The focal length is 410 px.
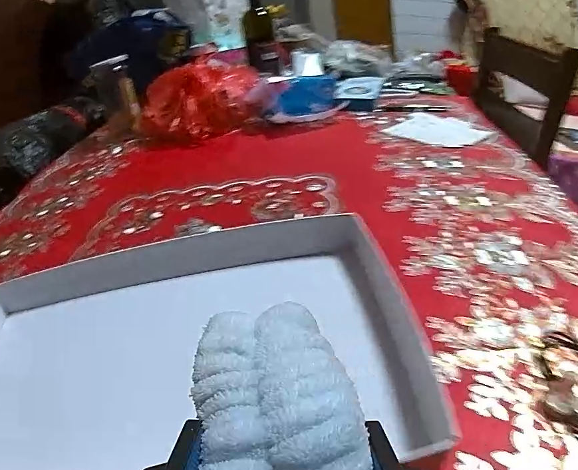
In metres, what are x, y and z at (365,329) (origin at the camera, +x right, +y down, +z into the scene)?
(0.050, 0.061, 0.260)

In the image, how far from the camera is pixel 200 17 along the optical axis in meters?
0.942

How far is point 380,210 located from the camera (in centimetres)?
40.0

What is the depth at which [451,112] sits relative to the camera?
0.708 meters

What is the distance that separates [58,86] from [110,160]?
2.845ft

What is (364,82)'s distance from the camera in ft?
2.637

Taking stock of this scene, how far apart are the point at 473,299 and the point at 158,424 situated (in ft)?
0.755

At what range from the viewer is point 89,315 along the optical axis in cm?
30.7

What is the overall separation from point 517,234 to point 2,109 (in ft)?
4.503

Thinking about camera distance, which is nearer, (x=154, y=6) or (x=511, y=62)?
(x=511, y=62)

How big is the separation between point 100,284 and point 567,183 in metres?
1.726

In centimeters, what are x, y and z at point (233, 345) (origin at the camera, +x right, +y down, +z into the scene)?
(-1.7, 3.4, 12.3)

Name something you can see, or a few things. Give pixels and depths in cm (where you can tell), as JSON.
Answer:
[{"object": "black cord necklace", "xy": [572, 375]}, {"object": "red plastic bag", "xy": [199, 102], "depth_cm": 66.8}, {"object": "bottle", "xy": [256, 22], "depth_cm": 85.3}]

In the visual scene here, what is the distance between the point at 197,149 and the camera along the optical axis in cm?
63.9

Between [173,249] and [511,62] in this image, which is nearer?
[173,249]

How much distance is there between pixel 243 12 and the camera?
986 millimetres

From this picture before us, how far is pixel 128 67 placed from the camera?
0.765 metres

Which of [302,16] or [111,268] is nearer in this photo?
[111,268]
